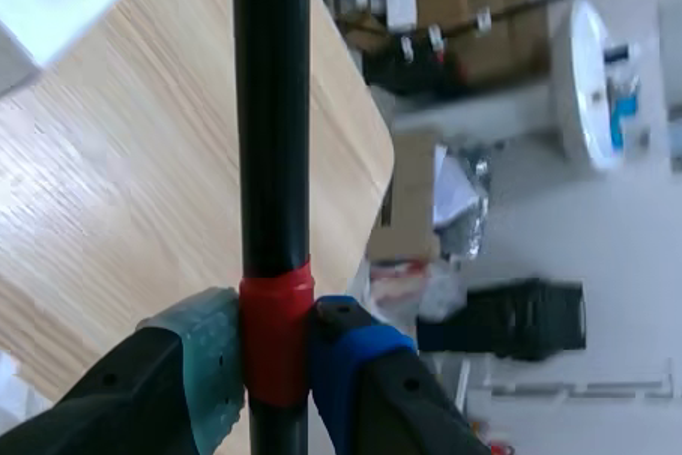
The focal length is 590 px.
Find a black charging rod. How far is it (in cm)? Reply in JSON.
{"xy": [271, 90], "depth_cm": 9.0}
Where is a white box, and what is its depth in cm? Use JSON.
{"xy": [8, 3], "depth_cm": 21.5}
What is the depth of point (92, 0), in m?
0.24
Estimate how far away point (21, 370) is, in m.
0.29
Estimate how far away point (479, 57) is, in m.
2.26
